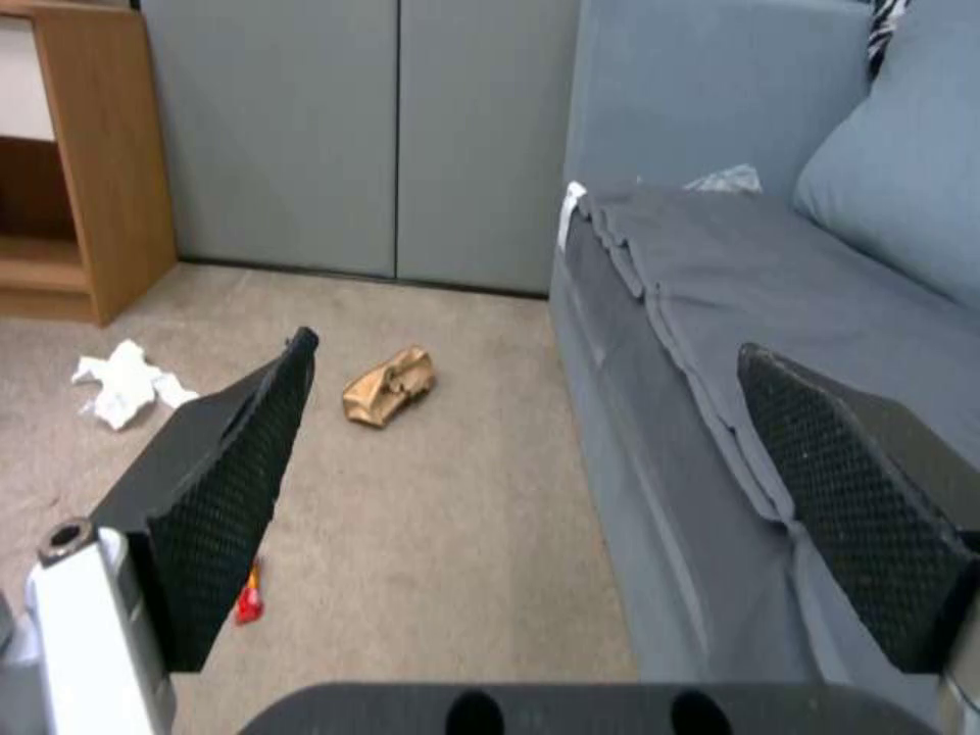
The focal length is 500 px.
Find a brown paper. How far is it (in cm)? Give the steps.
Pixel: (393, 384)
Endpoints: (346, 417), (432, 363)
Size in the image = sqrt((432 - 346)^2 + (417 - 363)^2) = 102 px
True size ≈ 17.7 cm
Depth = focal length * true size / size in the image = 500 * 17.7 / 102 = 86.8 cm
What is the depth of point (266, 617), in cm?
56.1
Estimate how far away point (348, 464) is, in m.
0.766
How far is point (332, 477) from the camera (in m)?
0.743
